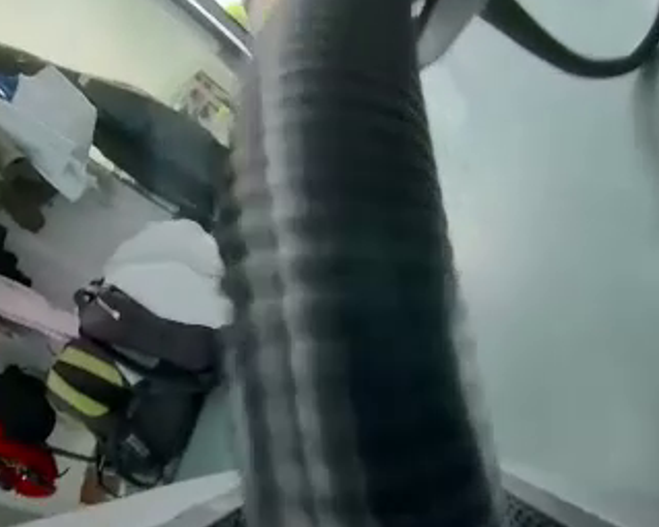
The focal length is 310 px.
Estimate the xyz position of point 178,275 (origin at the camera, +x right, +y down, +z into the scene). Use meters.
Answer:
(-0.375, 0.023, 0.761)

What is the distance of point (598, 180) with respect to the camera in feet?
1.190

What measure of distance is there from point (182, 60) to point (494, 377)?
2.009m

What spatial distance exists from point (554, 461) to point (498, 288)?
23.6 cm

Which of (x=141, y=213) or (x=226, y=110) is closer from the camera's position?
(x=141, y=213)

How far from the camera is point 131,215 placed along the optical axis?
1216 mm

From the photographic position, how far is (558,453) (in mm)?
227

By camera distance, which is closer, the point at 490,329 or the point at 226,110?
the point at 490,329

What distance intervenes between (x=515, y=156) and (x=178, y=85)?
1.751m

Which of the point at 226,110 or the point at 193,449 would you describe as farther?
the point at 226,110

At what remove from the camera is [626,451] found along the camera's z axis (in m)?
0.181

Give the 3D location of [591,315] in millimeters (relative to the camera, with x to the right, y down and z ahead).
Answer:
(300, 50, 281)

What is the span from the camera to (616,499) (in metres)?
0.162

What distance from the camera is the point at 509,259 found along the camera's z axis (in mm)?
403

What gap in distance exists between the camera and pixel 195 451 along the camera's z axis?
0.749m

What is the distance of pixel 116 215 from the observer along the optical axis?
1.183 meters

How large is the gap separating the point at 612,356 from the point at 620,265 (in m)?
0.119
